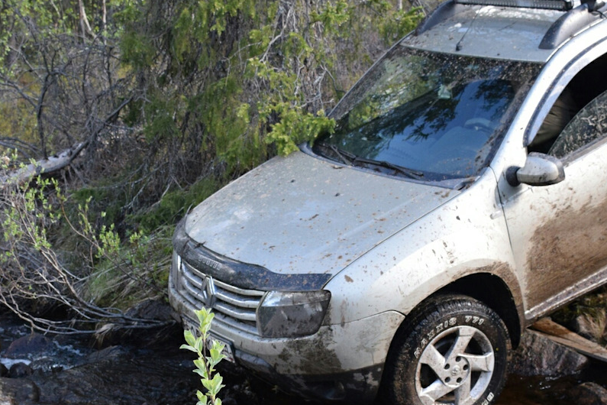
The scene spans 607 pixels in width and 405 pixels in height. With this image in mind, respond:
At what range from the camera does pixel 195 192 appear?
8012 millimetres

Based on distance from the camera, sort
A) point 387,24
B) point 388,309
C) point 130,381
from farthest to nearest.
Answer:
1. point 387,24
2. point 130,381
3. point 388,309

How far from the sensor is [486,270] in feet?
16.5

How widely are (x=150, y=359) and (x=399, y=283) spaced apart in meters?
2.62

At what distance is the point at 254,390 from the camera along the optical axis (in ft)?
19.4

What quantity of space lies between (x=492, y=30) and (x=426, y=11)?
5.87ft

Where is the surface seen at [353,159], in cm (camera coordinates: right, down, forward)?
(32, -27, 573)

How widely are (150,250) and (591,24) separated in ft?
13.1

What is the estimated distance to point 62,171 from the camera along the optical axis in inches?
361

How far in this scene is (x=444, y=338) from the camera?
5088mm

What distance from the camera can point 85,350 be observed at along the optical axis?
704 cm

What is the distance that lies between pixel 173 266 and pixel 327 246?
1.21 meters

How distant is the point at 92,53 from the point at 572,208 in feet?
18.9

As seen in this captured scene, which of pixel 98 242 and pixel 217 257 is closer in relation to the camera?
pixel 217 257

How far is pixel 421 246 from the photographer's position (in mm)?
4796

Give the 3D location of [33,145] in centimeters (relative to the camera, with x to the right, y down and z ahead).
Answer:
(-308, -64, 987)

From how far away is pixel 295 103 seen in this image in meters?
6.57

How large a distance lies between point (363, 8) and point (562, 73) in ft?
8.82

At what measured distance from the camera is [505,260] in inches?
202

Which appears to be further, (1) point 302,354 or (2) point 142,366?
(2) point 142,366

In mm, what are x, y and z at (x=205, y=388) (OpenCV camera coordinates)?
(-685, 1292, 5936)

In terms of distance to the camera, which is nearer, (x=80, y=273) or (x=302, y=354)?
(x=302, y=354)

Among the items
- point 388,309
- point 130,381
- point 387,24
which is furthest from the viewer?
point 387,24
